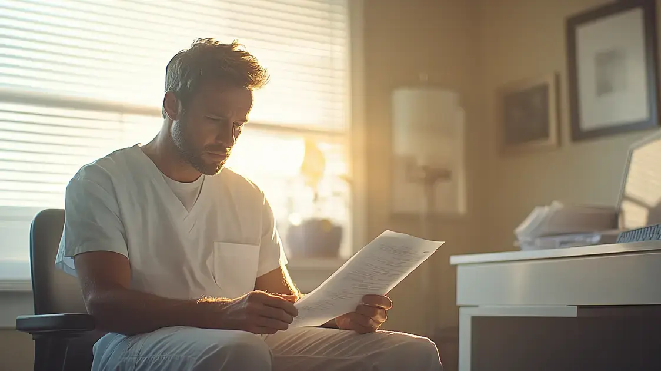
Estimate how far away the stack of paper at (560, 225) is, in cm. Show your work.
Endpoints: (514, 230), (618, 222)
Real size ≈ 35.7 cm
Size in the image = √((618 − 514)² + (230 − 222)²) = 104 px
Focal length ≈ 680 px
Distance from the camera = focal length × real size / size in the image = 680 × 35.7 / 104 = 233.4 cm
